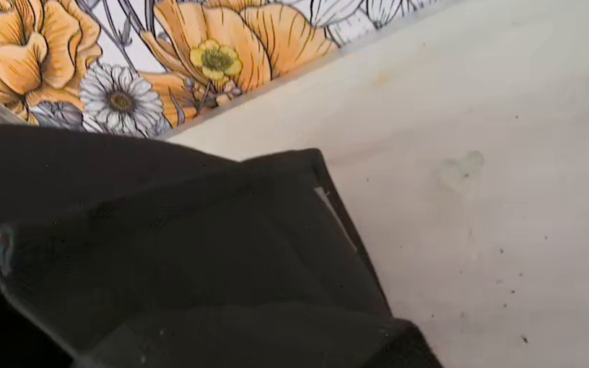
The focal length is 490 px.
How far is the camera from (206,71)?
0.648 meters

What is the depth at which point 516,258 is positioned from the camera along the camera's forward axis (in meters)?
0.354

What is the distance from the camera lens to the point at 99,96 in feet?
2.277

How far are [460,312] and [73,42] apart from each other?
54.5cm

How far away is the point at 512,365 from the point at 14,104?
0.709 meters

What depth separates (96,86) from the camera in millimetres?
677

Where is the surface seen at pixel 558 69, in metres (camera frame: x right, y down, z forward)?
(0.192, -0.075, 0.416)

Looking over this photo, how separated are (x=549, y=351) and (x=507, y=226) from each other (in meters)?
0.086

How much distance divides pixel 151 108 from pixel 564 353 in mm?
577

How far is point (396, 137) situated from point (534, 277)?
0.168 m

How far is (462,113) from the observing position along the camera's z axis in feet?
1.440

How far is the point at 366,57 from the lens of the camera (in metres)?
0.539

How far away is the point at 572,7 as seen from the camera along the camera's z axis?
1.438 feet

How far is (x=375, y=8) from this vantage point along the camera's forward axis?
56.4cm

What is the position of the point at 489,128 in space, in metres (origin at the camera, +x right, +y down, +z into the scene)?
(0.147, -0.037, 0.419)

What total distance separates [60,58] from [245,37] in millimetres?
259

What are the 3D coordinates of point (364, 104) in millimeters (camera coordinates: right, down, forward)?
(63, -67, 503)

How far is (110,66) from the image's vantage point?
2.123 ft
